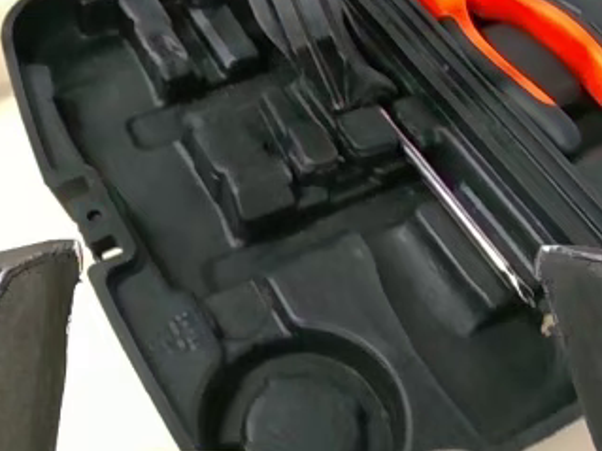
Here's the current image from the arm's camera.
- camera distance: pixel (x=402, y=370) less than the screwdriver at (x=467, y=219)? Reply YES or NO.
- YES
